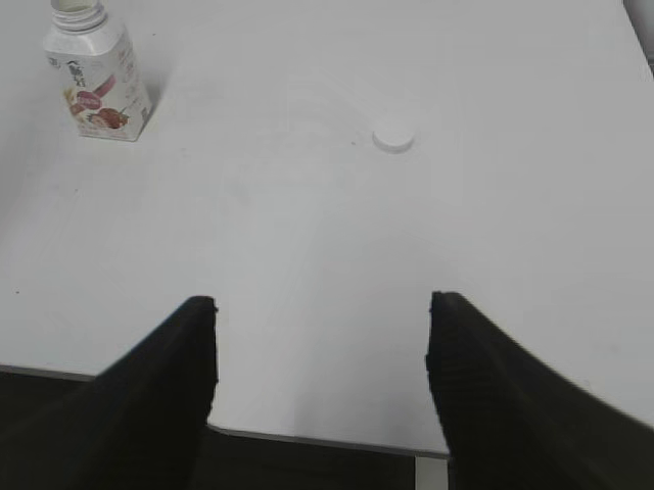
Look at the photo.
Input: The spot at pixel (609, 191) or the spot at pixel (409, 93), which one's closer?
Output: The spot at pixel (609, 191) is the nearer one.
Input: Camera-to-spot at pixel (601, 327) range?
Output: Roughly 37.8 centimeters.
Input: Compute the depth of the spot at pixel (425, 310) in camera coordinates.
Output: Its depth is about 37.9 centimeters.
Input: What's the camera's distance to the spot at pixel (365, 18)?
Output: 59.8 centimeters or so.
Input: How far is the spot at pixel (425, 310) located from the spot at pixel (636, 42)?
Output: About 45.1 centimeters apart.
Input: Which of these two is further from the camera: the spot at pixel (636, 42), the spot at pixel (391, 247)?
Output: I'd go with the spot at pixel (636, 42).
